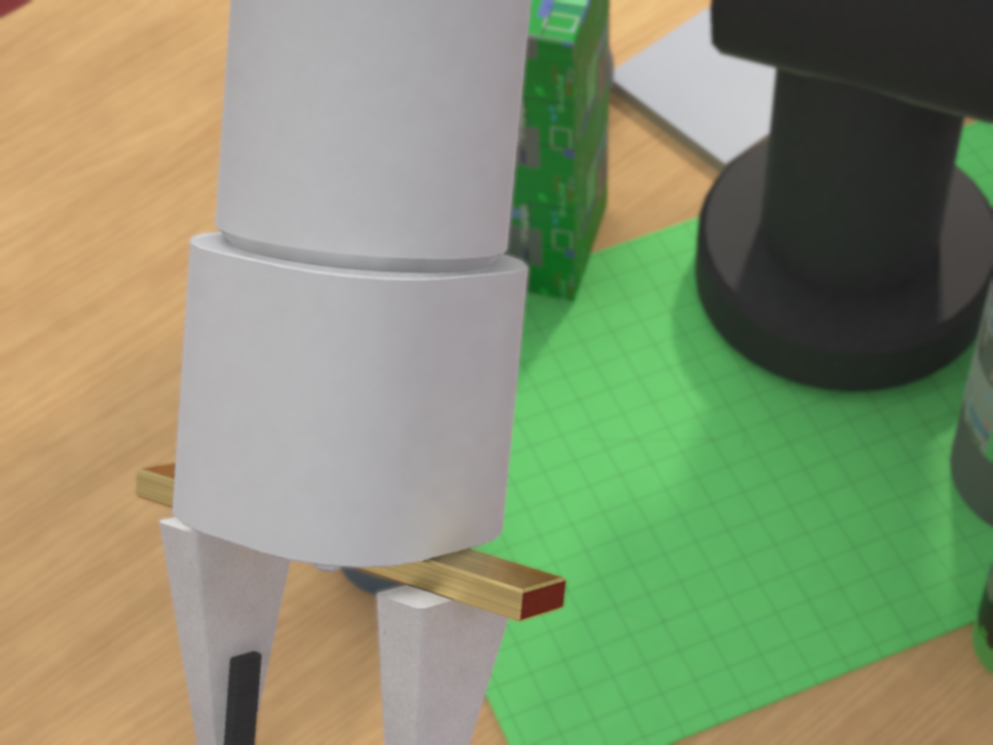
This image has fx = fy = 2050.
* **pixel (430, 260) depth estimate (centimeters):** 35.8
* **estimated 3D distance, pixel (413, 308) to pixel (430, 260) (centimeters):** 1.0
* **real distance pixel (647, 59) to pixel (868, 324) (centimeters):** 21.7
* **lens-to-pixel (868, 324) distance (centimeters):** 89.0
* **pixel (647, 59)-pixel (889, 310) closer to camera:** pixel (889, 310)
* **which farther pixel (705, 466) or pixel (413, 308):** pixel (705, 466)
